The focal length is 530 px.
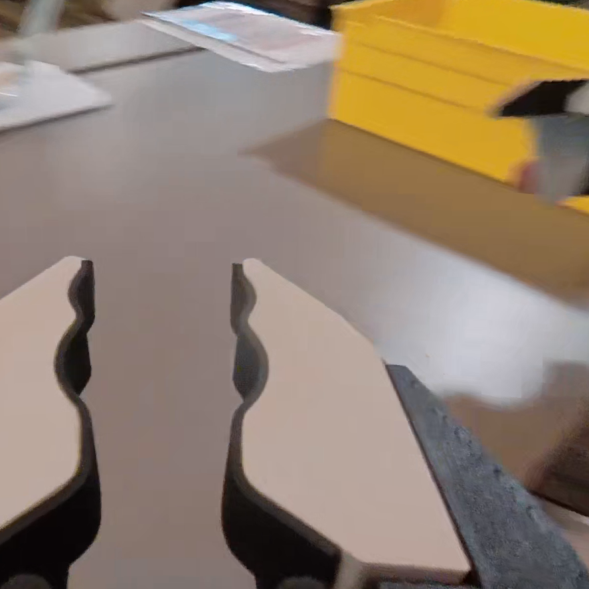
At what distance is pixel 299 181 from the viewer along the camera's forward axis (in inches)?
18.31

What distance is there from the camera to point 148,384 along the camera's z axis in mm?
265

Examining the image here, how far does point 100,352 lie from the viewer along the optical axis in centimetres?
27.3

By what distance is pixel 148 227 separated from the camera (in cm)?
37.4

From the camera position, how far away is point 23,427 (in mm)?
73

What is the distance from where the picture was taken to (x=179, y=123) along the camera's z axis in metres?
0.527

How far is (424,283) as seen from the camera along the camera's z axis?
37.9 centimetres
